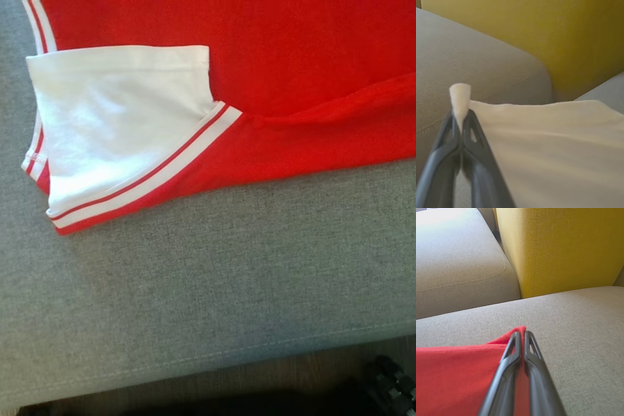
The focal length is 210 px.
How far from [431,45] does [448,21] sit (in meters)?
0.255

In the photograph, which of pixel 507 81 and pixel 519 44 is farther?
pixel 519 44

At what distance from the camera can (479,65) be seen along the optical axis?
50.1 cm

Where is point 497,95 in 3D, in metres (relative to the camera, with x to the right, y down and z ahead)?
(-0.047, -0.018, 0.462)

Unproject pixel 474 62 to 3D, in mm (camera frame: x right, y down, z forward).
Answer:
(-109, -103, 507)

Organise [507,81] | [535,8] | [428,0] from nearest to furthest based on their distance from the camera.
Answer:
[507,81], [535,8], [428,0]

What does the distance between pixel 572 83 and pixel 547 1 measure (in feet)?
0.780

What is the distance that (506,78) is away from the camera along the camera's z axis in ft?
1.632

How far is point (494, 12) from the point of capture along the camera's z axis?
75.0 cm

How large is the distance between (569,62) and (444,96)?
375 millimetres

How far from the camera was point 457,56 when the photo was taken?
52.0 cm

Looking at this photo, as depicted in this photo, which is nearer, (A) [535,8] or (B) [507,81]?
(B) [507,81]

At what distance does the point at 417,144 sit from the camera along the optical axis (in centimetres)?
33.0

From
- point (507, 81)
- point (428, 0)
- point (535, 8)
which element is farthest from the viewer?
point (428, 0)

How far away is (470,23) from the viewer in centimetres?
87.4

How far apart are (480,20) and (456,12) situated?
19.5cm

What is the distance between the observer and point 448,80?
0.423 metres

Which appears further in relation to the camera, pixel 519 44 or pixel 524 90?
pixel 519 44

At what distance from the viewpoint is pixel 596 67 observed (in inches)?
25.39

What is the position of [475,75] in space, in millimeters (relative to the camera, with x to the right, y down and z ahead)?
(-97, -64, 464)

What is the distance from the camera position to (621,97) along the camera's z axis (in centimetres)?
45.0

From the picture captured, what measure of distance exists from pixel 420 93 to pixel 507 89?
0.645ft

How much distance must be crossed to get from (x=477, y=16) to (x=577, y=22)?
419 mm
